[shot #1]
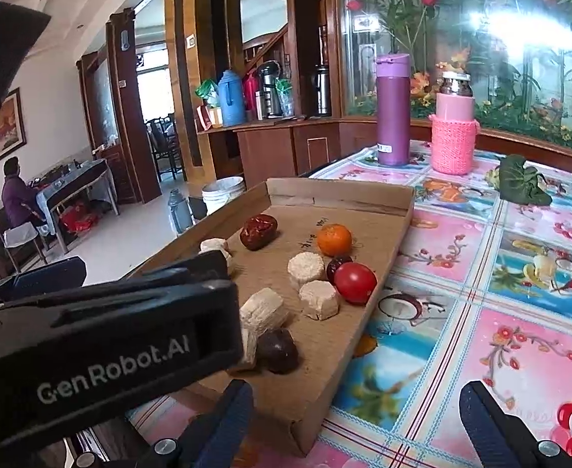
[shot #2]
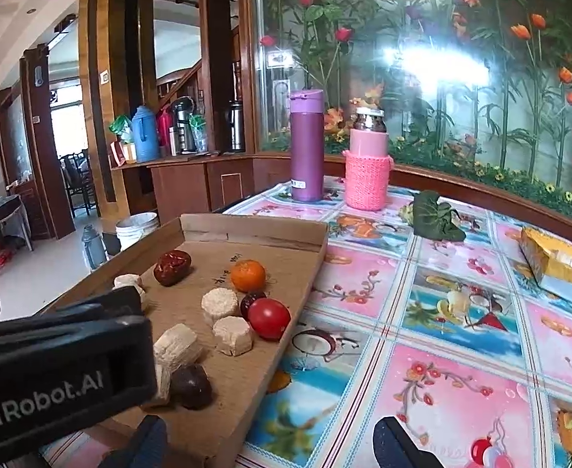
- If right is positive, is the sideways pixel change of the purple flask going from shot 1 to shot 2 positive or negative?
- negative
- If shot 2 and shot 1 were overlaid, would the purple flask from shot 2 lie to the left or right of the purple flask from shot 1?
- left
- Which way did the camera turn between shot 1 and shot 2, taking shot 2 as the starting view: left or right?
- left
